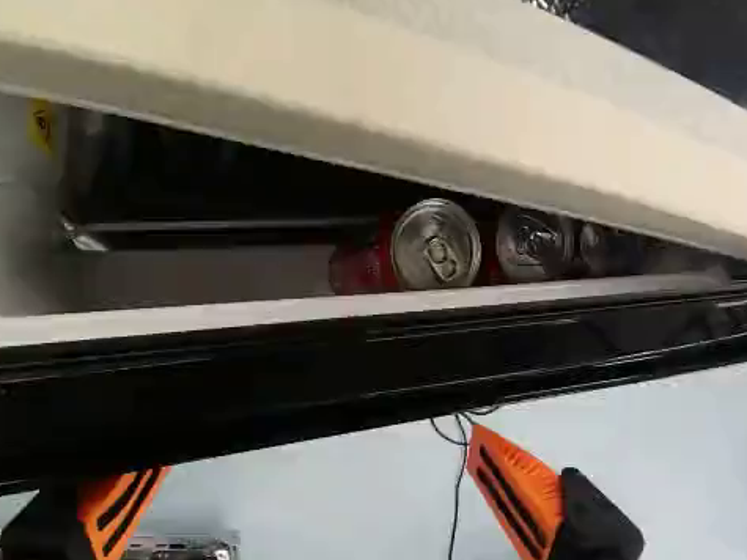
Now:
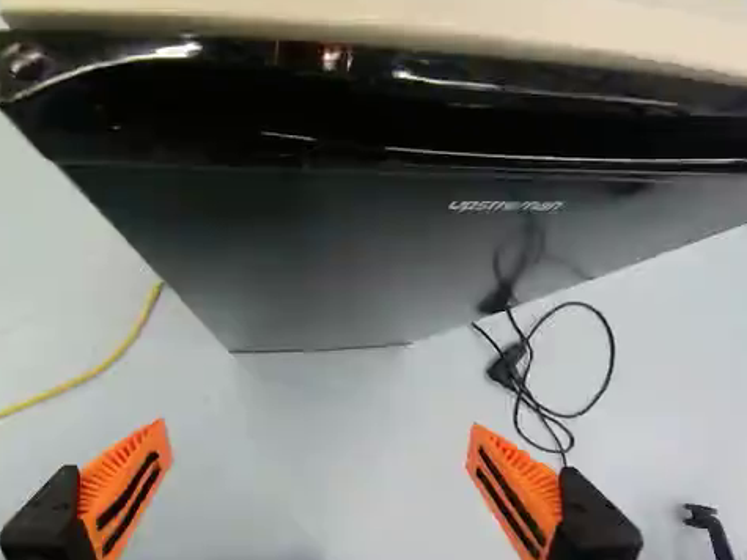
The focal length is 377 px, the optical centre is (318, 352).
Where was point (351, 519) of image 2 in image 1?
[258, 487]
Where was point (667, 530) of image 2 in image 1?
hidden
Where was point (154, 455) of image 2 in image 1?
moved
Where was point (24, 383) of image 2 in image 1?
out of view
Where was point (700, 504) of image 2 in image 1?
hidden
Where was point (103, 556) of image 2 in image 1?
on the gripper
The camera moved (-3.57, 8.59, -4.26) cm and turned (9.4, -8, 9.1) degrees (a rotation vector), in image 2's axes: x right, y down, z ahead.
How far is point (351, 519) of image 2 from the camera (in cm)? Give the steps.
In image 1: (258, 487)
Lens distortion: small
Without the rotation = (258, 487) rotated by (-9.4, 8, -9.1) degrees = (337, 564)
Shift in y = 564 - 519 = 45 px
Pixels from centre = 564 - 352 = 212 px
Depth = (focal length × move down - pixels from centre × move ahead) / shift = (377 × 8.59 - 212 × (-4.26)) / 45 = (3238.43 - (-903.12)) / 45 = 4141.55 / 45 = 92.0 cm
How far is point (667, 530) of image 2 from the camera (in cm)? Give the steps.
In image 1: hidden, so can't triangulate
Depth ≈ 103.4 cm
